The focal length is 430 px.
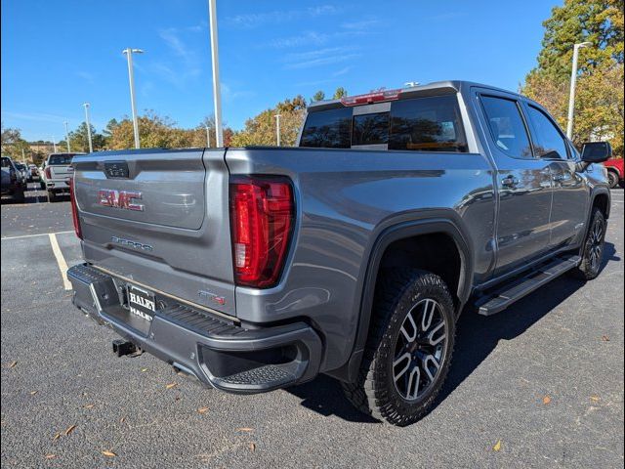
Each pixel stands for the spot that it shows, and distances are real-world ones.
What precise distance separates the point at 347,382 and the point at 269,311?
73 centimetres

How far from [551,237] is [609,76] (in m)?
20.5

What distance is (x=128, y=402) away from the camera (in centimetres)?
278

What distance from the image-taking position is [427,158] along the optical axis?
8.33 feet

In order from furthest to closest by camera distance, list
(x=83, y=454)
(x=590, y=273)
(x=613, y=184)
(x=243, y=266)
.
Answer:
(x=613, y=184)
(x=590, y=273)
(x=83, y=454)
(x=243, y=266)

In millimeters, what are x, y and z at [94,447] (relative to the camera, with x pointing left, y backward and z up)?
(1178, -2342, -1151)

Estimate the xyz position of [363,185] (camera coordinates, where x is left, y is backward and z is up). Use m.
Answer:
(-0.25, -2.11, 0.24)

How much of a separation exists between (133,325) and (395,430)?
5.23 feet

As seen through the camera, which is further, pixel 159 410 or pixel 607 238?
pixel 607 238

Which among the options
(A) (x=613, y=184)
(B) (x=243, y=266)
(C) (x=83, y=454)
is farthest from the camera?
(A) (x=613, y=184)

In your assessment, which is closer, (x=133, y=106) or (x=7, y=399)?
(x=7, y=399)

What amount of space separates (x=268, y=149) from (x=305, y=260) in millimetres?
491

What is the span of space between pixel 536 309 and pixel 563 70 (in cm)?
2595

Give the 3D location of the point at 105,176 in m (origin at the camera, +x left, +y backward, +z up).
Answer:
(1.21, -2.54, 0.34)

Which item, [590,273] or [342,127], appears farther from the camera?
[590,273]

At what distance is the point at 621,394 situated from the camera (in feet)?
9.30

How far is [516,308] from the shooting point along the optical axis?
4465 millimetres

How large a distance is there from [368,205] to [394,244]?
1.59 feet

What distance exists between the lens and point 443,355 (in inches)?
109

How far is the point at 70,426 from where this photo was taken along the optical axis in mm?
2525

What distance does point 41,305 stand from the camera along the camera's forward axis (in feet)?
15.0

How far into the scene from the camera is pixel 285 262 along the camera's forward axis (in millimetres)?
1820

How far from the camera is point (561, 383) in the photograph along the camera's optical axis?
2959 mm
